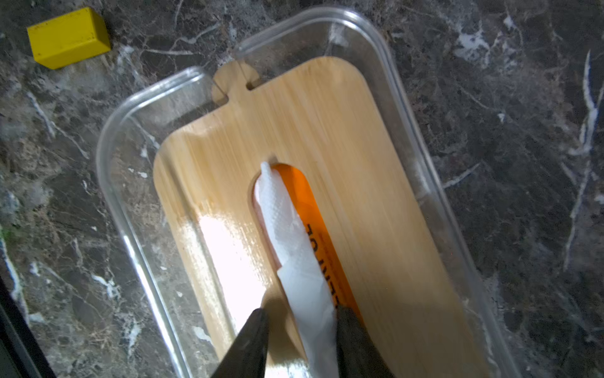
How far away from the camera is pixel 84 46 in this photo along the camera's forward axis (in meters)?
0.18

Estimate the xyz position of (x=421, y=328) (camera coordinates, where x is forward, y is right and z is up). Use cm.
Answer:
(9.1, 5.3, -5.4)

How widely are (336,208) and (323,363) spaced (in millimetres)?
59

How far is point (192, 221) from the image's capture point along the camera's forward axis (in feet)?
0.32

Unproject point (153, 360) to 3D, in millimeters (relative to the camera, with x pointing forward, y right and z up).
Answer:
(189, -131, -139)

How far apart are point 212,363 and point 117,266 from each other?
0.12m

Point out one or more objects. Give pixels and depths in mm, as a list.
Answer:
- tissue paper [281, 217]: 92 mm

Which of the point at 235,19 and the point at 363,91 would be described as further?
the point at 235,19

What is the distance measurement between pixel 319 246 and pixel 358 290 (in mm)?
24

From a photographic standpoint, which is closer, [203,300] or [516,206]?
[203,300]

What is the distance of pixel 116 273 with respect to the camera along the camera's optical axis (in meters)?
0.19

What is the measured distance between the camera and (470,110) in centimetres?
18.0

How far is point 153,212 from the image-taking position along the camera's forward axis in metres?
0.19

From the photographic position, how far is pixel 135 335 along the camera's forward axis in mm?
190

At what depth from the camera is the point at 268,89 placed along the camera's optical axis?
0.10 metres

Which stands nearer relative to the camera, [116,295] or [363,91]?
[363,91]

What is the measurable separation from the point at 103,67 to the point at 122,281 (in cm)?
18.3

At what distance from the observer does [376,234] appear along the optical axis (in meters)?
0.09
